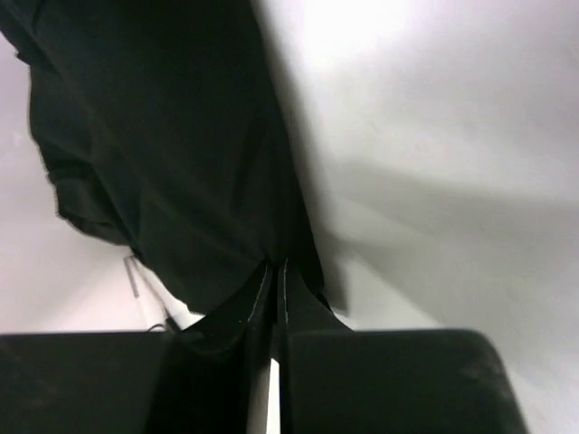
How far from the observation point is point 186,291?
0.783 feet

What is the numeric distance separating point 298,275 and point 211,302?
11.6cm

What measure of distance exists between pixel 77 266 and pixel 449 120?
0.704 metres

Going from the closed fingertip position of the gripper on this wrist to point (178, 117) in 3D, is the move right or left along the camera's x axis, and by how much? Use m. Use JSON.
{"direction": "left", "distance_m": 0.045}

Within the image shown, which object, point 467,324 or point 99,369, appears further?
point 467,324

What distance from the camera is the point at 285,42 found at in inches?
5.46

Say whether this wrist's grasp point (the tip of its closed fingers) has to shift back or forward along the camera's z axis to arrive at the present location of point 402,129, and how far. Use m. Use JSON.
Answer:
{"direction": "back", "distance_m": 0.038}

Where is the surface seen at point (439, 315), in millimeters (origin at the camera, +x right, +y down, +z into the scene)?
(52, 34, 125)

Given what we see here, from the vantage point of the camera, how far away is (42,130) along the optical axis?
285 mm

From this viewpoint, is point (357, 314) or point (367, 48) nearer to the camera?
point (367, 48)

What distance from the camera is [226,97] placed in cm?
14.5

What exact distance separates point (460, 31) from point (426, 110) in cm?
2.1

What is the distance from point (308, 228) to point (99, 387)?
12.7cm

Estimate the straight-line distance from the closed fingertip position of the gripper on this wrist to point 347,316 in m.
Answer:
0.046

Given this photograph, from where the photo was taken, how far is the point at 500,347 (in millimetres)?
110

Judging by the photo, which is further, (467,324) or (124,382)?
(467,324)

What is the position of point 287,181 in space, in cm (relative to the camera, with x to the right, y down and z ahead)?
(-0.2, -1.6, 14.6)

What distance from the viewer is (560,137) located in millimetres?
79

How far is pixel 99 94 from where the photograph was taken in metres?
0.182

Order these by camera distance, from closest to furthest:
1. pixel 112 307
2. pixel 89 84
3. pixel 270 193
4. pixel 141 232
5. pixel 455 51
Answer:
pixel 455 51 → pixel 270 193 → pixel 89 84 → pixel 141 232 → pixel 112 307

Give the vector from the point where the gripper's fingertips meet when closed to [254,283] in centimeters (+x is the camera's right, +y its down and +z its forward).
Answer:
(-0.6, 0.1, -3.8)

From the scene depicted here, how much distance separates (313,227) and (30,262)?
62.4 centimetres

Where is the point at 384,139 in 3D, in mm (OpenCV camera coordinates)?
(31, -26, 118)

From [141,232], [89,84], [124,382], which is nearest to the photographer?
[124,382]

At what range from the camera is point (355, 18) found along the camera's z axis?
11.0 cm

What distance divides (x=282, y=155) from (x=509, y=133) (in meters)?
0.081

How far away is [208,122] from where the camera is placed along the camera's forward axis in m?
0.152
